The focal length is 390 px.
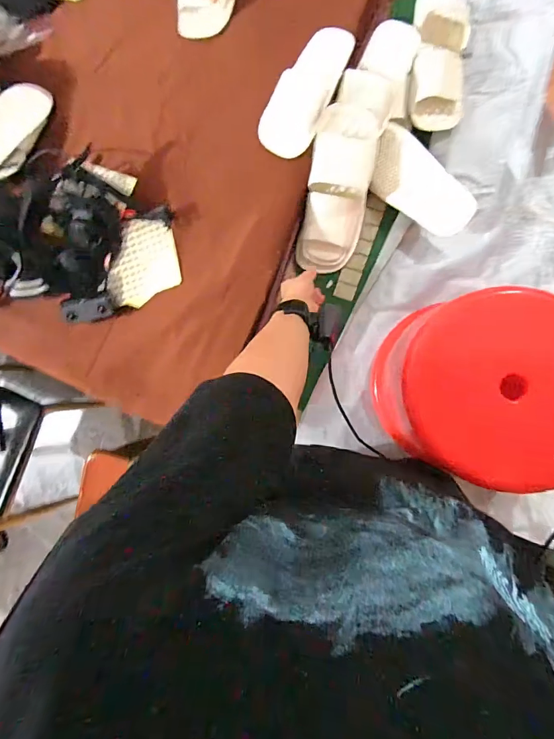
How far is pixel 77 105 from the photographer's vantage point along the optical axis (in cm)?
78.0

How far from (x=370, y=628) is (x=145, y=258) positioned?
698 millimetres

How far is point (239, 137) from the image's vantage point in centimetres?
70.5

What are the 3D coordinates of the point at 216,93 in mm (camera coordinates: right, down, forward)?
(-120, -549, 729)

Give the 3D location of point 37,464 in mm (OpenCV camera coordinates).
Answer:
(-1050, 409, 1698)

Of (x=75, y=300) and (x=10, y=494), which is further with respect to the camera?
(x=10, y=494)

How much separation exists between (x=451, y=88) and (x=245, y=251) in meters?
0.479

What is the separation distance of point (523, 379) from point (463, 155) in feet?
1.630

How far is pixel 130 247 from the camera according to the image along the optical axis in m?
0.727

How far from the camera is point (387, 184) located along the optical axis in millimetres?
714

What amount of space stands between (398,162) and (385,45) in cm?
21.8

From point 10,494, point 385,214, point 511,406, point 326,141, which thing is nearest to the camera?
point 511,406

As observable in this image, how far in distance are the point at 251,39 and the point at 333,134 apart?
26.7 centimetres

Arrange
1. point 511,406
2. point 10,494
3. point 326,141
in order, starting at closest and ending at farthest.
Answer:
point 511,406, point 326,141, point 10,494

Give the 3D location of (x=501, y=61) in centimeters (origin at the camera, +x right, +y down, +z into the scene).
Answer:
(42.5, -58.5, 70.3)

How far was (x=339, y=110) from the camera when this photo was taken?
0.656m

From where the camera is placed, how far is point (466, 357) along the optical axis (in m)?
0.494

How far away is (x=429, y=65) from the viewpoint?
2.176ft

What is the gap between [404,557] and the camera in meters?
0.252

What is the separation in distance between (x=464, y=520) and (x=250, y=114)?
74.6 centimetres

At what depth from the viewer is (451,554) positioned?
10.60 inches

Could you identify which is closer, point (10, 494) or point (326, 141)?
point (326, 141)
